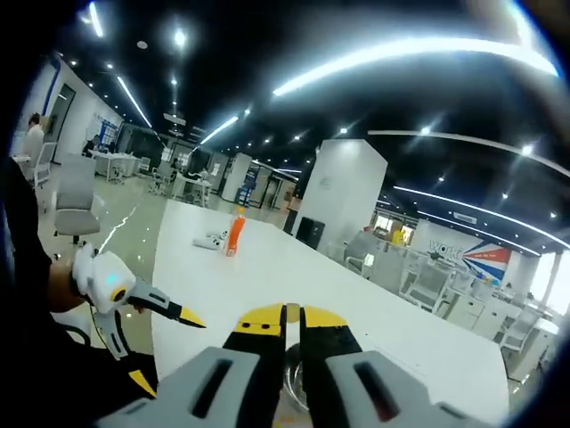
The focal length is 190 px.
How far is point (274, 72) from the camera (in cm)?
223.2
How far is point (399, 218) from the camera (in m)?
5.40
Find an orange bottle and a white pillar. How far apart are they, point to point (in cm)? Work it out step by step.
Orange bottle: pixel (238, 223), depth: about 81.1 cm
White pillar: pixel (349, 171), depth: about 307.5 cm
Difference in the image plane: about 143.5 cm
Depth difference = 307.5 - 81.1 = 226.4 cm
Total distance = sqrt(difference in the image plane^2 + depth difference^2) = sqrt(143.5^2 + 226.4^2) = 268.0 cm
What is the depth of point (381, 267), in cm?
209.4
